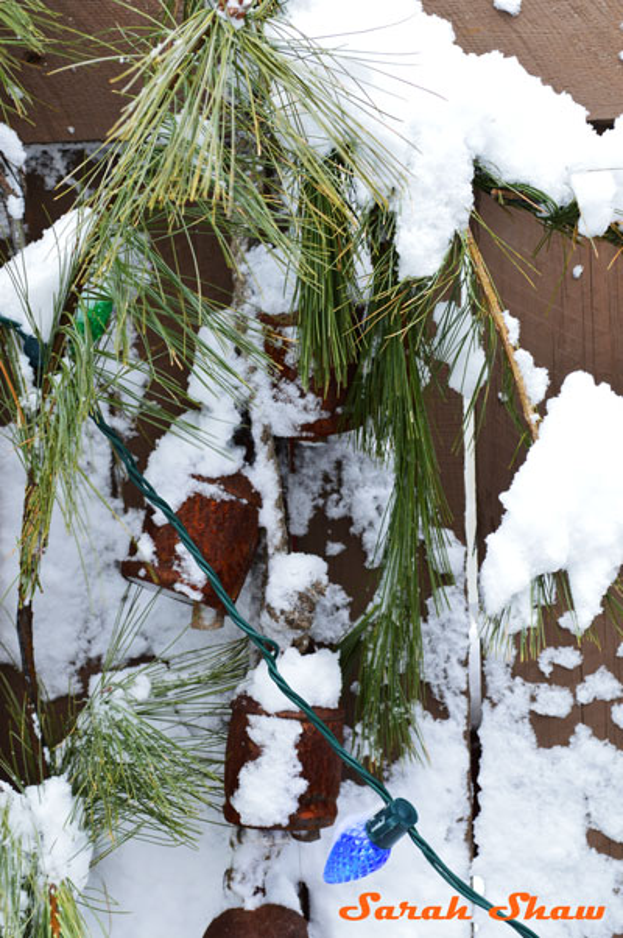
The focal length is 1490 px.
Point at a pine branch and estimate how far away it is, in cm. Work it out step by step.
Position in the image: (503, 335)
Opposite edges: (468, 229), (538, 437)
Span in pixels = sqrt((538 - 468)**2 + (437 - 229)**2) = 219 px
Actual span ~ 10.7 cm
Depth = focal length * actual span / span in pixels = 1490 * 10.7 / 219 = 72.8 cm
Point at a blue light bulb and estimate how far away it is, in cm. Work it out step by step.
Position in the image: (368, 843)
Opposite edges: (324, 881), (411, 804)
Span in pixels = sqrt((411 - 324)**2 + (881 - 804)**2) = 116 px
Actual span ~ 5.7 cm
Depth = focal length * actual span / span in pixels = 1490 * 5.7 / 116 = 73.2 cm
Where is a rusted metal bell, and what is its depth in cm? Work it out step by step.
Position in the image: (309, 759)
Opposite edges: (232, 701), (335, 815)
Span in pixels = sqrt((335 - 232)**2 + (815 - 701)**2) = 154 px
Actual span ~ 7.9 cm
Depth = focal length * actual span / span in pixels = 1490 * 7.9 / 154 = 76.4 cm
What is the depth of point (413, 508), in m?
0.775
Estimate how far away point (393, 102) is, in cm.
70.1
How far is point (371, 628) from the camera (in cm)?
81.0
